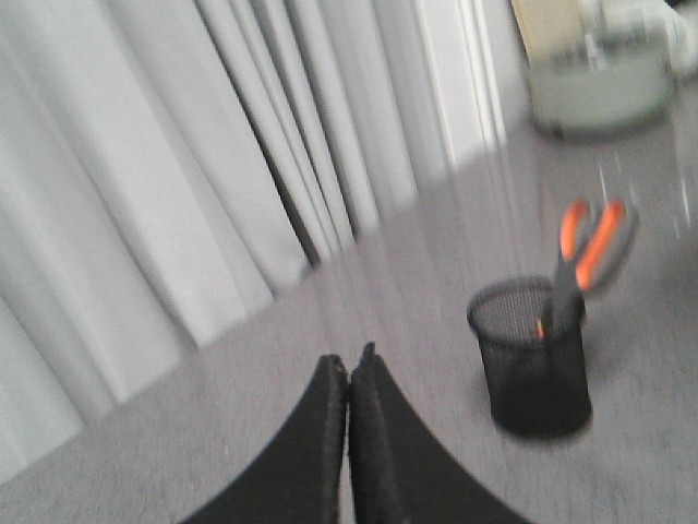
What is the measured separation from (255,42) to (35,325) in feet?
1.424

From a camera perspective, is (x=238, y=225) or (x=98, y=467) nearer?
(x=98, y=467)

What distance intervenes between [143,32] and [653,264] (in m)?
0.641

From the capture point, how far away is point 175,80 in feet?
2.201

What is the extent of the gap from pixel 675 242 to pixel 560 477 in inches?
14.49

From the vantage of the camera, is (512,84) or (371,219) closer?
(371,219)

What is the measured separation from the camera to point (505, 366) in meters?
0.418

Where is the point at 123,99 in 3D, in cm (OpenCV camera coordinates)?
(-25.2, -15.7, 60.5)

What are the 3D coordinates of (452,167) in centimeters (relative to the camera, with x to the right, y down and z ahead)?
(20.0, -14.2, 105.0)

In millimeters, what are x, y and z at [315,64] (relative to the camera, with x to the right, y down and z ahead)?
(-50, -258, 793)

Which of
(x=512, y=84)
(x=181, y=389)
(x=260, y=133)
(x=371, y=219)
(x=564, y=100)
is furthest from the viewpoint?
(x=512, y=84)

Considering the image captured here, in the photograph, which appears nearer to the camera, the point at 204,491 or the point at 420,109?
the point at 204,491

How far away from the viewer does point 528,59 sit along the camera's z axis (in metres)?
1.127

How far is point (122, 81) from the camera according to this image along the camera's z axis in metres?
0.600

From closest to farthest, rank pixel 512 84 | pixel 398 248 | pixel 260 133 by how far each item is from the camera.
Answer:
pixel 260 133, pixel 398 248, pixel 512 84

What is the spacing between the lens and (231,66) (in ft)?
2.322

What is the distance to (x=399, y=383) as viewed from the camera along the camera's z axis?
1.756ft

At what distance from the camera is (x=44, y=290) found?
0.589 m

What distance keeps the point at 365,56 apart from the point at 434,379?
0.548m

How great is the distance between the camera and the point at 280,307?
0.744 m

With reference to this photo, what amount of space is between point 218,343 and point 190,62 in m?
0.357

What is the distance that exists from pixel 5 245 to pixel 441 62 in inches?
28.89

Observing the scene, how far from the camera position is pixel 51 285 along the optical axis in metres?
0.586
